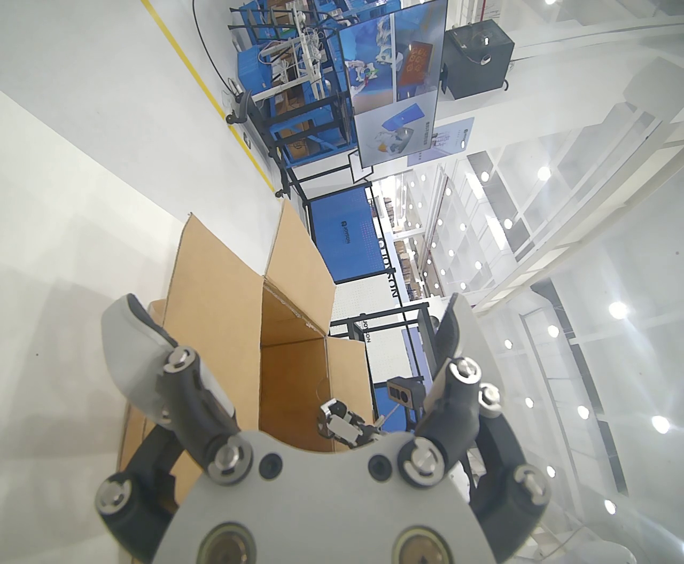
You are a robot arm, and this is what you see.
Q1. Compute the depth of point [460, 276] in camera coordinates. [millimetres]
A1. 5545

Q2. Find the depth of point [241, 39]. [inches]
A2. 115.8

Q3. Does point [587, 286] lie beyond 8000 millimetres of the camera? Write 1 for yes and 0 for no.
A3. 0

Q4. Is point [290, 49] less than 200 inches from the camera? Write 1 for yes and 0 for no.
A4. 1

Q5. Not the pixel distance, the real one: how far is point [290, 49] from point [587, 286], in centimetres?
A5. 526.9

